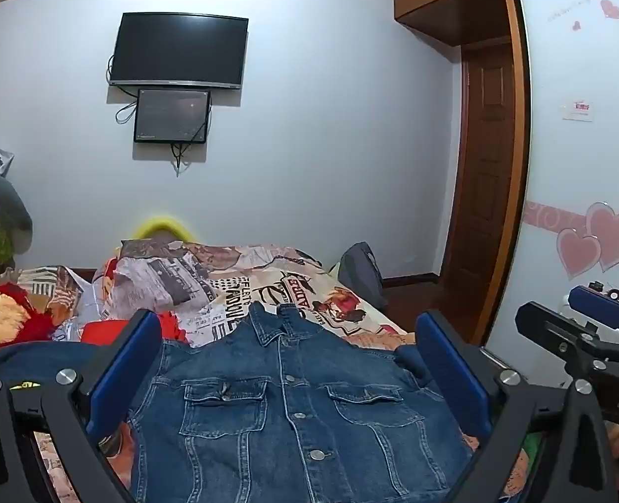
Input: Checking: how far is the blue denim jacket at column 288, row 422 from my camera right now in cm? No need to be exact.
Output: 35
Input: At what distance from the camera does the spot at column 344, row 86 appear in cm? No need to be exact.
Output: 171
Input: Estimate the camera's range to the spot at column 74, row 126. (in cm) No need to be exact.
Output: 117
